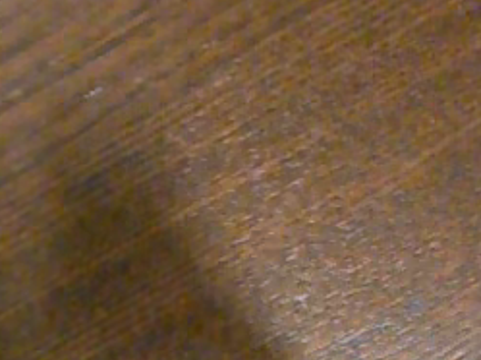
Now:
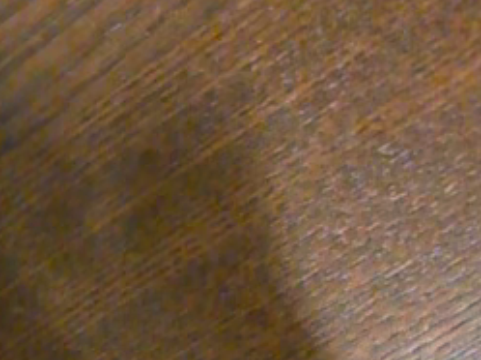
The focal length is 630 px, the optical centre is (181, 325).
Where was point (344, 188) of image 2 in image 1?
[306, 258]
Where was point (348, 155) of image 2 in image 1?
[310, 228]
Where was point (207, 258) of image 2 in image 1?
[174, 317]
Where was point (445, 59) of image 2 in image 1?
[395, 150]
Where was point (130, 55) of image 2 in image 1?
[109, 118]
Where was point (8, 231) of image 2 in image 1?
out of view
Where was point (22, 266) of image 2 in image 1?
out of view
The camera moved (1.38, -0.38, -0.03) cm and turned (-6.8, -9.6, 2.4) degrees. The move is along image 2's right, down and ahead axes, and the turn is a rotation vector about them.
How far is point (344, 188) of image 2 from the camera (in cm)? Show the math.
Match in image 1: (306, 258)
Lens distortion: small
Without the rotation = (306, 258) rotated by (6.8, 9.6, -2.4) degrees = (420, 168)
Disparity in x = 420 − 344 = 76 px
Pixels from centre = 420 − 181 = 239 px
Depth = (focal length × move right − pixels from centre × move ahead) ÷ disparity = (630 × 1.38 − 239 × (-0.03)) ÷ 76 = (869.4 − (-7.17)) ÷ 76 = 876.57 ÷ 76 = 11.5 cm
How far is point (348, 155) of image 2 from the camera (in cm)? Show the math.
Match in image 1: (310, 228)
Lens distortion: small
Without the rotation = (310, 228) rotated by (6.8, 9.6, -2.4) degrees = (424, 134)
Disparity in x = 424 − 348 = 76 px
Pixels from centre = 424 − 181 = 243 px
Depth = (focal length × move right − pixels from centre × move ahead) ÷ disparity = (630 × 1.38 − 243 × (-0.03)) ÷ 76 = (869.4 − (-7.29)) ÷ 76 = 876.69 ÷ 76 = 11.5 cm
